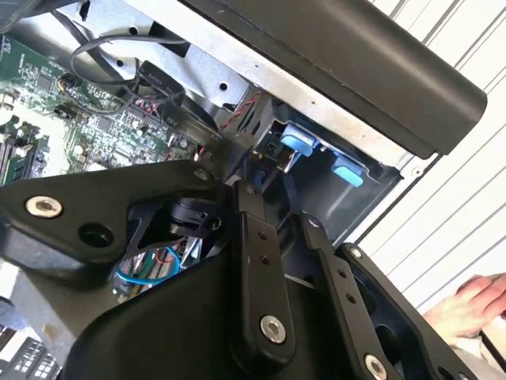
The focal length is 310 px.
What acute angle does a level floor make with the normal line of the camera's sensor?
61 degrees
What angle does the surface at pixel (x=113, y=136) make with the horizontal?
1 degree
